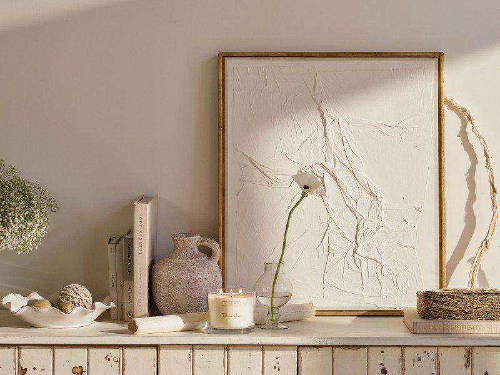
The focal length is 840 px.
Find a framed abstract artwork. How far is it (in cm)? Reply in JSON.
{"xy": [352, 165], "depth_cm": 218.0}
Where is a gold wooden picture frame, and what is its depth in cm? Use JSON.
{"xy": [334, 55], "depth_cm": 217.3}
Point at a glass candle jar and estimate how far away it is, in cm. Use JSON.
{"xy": [231, 310], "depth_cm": 194.6}
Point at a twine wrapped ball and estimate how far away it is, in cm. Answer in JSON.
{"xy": [75, 296], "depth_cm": 203.0}
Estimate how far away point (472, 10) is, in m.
2.192
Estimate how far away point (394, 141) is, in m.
2.181
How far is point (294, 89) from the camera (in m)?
2.181
